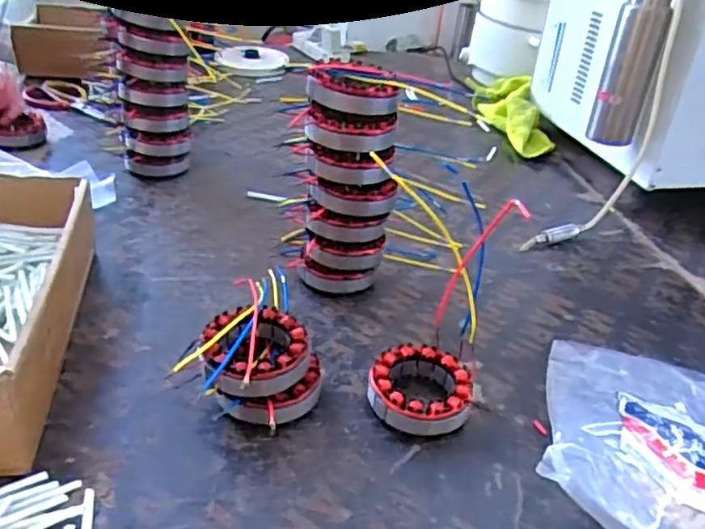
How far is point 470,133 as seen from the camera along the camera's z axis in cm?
108.7

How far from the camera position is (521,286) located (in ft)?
2.29

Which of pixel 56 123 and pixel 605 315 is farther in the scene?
pixel 56 123

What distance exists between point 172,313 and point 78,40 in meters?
0.72

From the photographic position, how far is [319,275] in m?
0.64

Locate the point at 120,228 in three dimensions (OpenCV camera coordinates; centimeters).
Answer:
(-27.0, -4.2, 71.5)

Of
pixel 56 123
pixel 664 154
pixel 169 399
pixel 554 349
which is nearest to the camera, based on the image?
pixel 169 399

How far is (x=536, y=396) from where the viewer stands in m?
0.55

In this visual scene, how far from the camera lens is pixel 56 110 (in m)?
1.02

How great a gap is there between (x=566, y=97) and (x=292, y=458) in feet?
2.65

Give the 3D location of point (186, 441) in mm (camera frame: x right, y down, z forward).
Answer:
(-127, 135, 468)

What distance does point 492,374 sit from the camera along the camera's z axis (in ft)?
1.87

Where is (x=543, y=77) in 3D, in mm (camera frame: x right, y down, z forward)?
(338, -331, 1085)

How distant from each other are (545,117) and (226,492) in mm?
869

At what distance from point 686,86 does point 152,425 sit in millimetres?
746

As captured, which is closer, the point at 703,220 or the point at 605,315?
the point at 605,315

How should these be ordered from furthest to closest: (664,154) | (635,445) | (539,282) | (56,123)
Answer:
(56,123) → (664,154) → (539,282) → (635,445)

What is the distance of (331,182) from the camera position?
1.931 ft

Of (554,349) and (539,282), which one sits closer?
(554,349)

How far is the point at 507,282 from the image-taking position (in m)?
0.70

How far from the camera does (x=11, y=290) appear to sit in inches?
22.60

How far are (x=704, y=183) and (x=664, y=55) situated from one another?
213 mm

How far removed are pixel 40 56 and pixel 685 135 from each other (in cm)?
105.2
